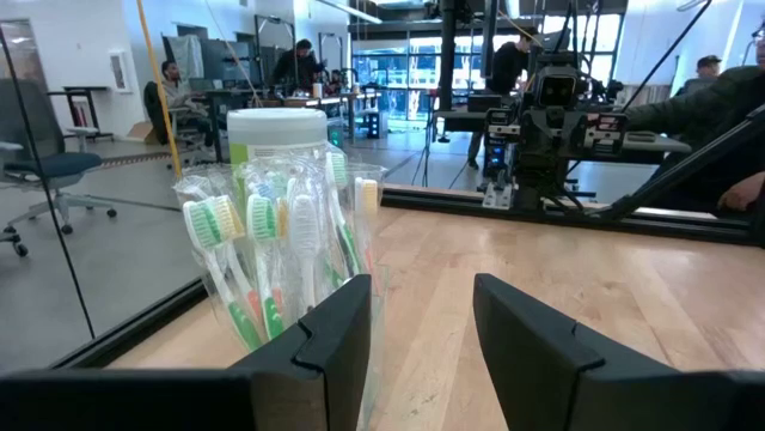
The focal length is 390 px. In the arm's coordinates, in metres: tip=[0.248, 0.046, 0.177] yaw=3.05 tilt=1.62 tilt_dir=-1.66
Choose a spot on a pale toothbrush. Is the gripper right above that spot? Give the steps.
Pale toothbrush: pixel (304, 219)
Going straight down, the gripper lands: below the image
Offset right in the image ≈ -0.060 m
Offset up in the image ≈ 0.127 m
Image right, in the arm's axes = (cos(yaw), sin(yaw)) = (cos(3.05), sin(3.05)) = (-0.996, 0.091)
Image up, in the arm's axes = (-sin(yaw), cos(yaw)) = (-0.091, -0.996)
Move = offset right × image right + offset up × image up = -0.060 × (-0.996, 0.091) + 0.127 × (-0.091, -0.996) = (0.048, -0.132) m
New position = tip + move = (0.248, 0.046) + (0.048, -0.132) = (0.296, -0.086) m
Length of the move = √(0.048² + (-0.132)²) = 0.140 m
Lined up (within 0.02 m)? 0.140 ≥ 0.02, so no
